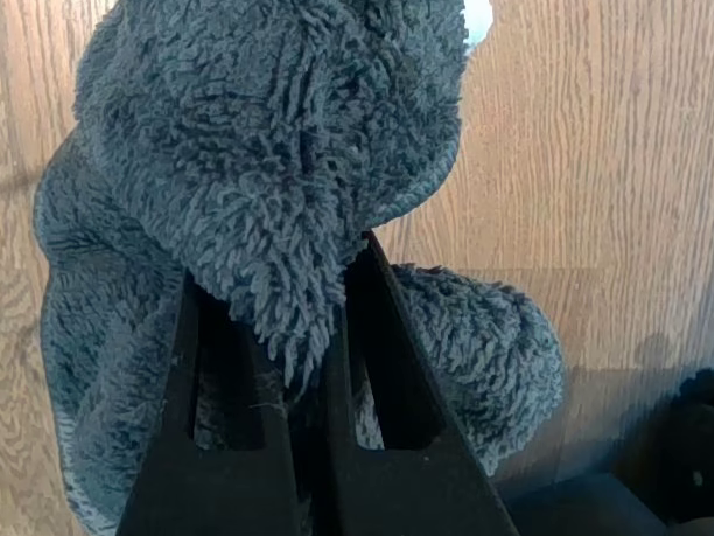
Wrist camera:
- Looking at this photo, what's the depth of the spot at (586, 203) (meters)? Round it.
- 0.53 m
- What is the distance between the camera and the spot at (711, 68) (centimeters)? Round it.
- 50 cm
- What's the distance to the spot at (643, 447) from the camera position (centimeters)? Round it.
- 62 cm
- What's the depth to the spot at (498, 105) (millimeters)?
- 492 mm
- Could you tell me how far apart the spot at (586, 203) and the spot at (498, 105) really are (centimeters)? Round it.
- 9 cm
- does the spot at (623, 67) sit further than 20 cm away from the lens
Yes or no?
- yes
